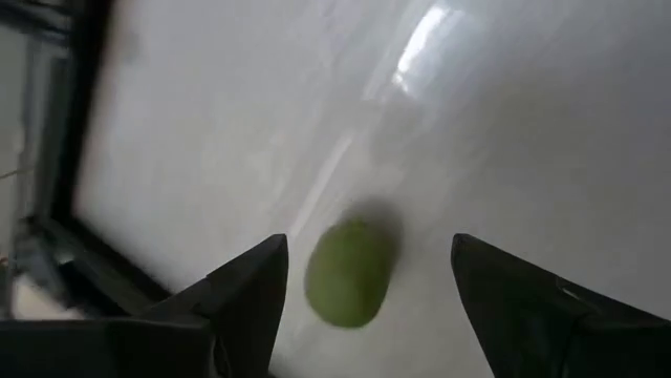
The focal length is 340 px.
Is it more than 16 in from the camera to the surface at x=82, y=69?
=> No.
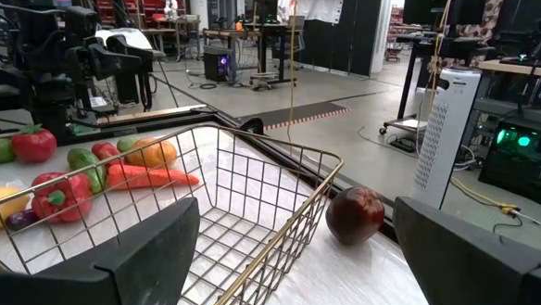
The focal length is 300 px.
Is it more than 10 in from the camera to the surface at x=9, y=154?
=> Yes.
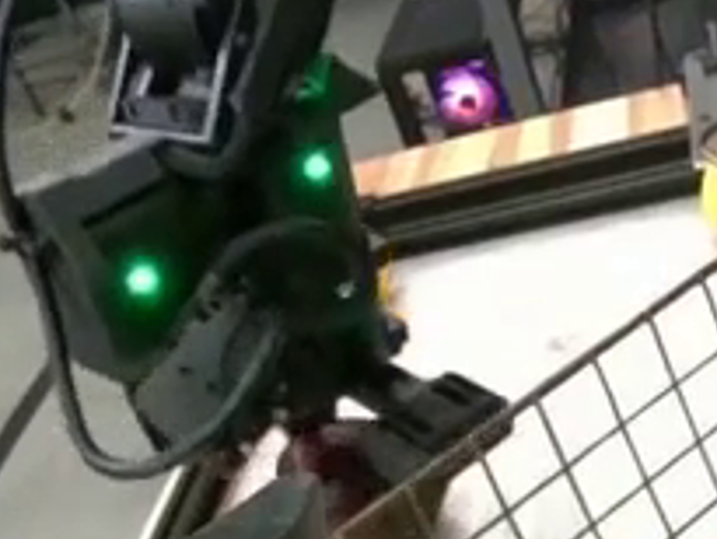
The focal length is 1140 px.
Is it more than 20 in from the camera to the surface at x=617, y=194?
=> Yes.
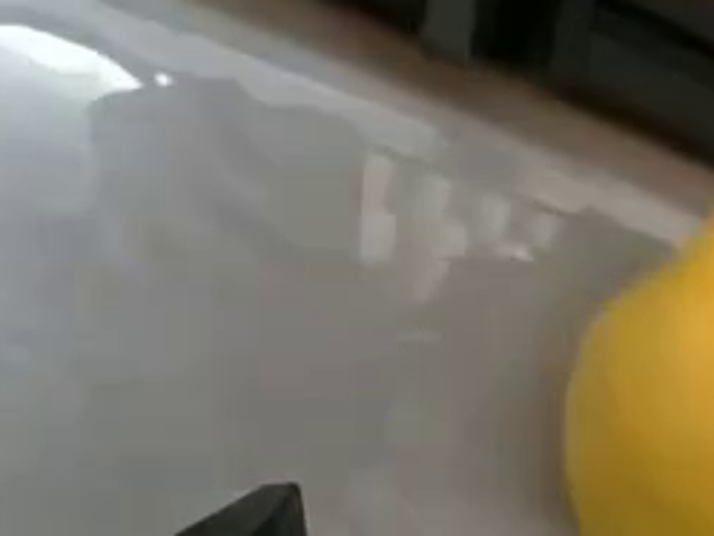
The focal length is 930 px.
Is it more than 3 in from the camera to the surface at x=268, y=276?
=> Yes.
